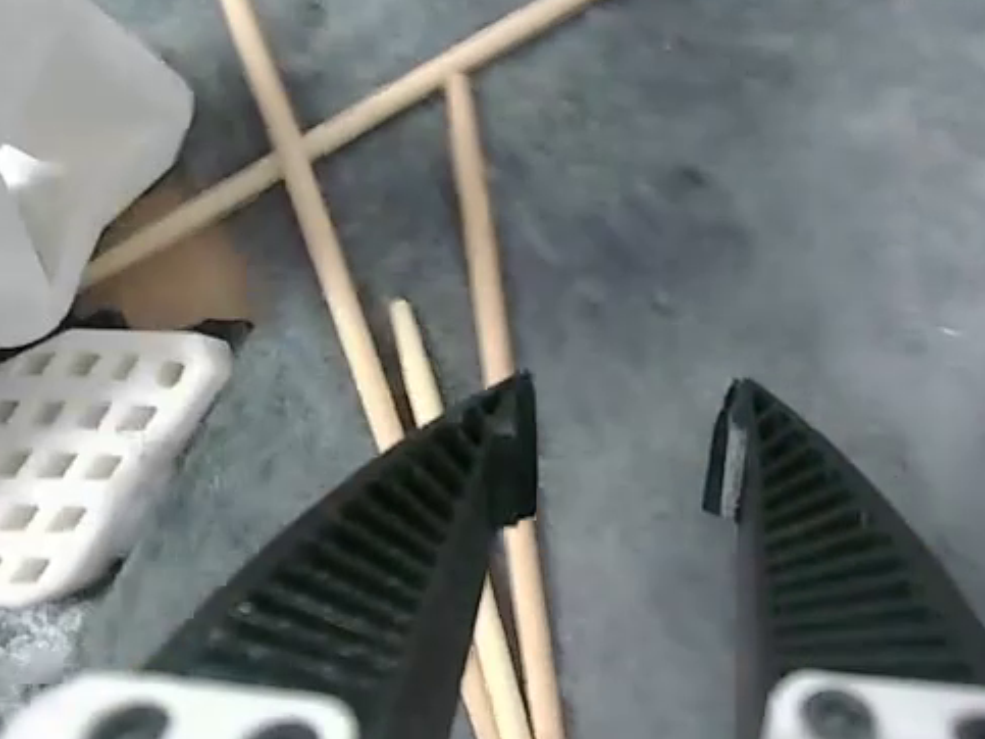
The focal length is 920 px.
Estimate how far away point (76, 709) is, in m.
0.070
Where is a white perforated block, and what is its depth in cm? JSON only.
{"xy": [58, 444], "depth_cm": 17.1}
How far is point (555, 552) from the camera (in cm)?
18.4
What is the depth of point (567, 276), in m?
0.195
